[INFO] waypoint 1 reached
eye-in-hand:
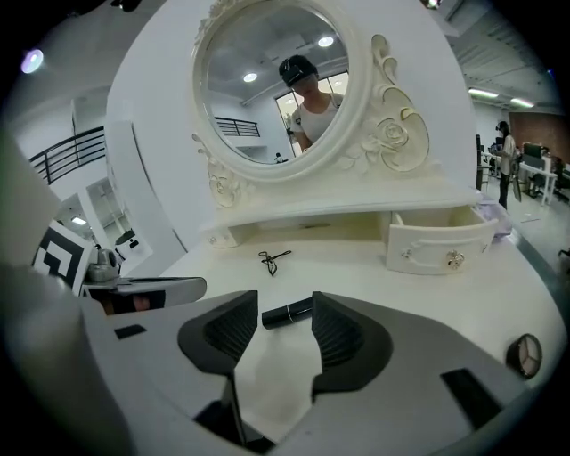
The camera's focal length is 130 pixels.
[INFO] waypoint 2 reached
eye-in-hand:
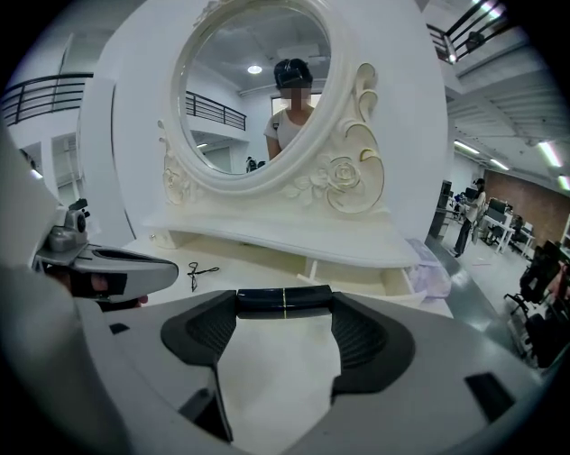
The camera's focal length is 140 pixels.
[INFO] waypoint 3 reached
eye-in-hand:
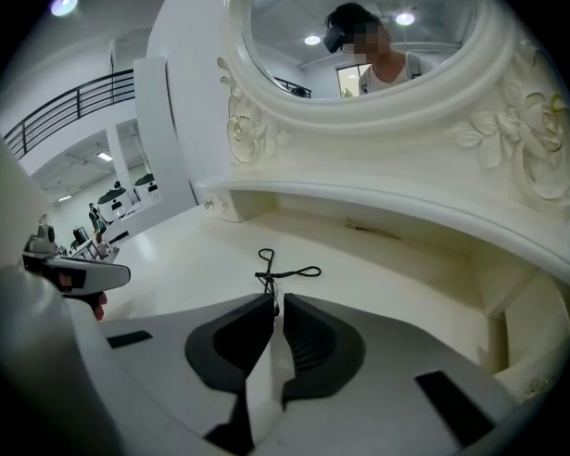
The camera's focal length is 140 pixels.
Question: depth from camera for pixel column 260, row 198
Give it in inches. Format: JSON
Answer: {"result_in": 11.7}

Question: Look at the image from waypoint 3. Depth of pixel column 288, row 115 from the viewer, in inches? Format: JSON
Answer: {"result_in": 7.7}

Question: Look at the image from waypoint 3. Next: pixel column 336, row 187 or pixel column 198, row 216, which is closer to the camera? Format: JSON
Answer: {"result": "pixel column 336, row 187"}

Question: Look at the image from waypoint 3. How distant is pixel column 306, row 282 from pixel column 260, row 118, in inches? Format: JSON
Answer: {"result_in": 12.2}

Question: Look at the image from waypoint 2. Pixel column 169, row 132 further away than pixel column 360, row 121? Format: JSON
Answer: {"result": true}

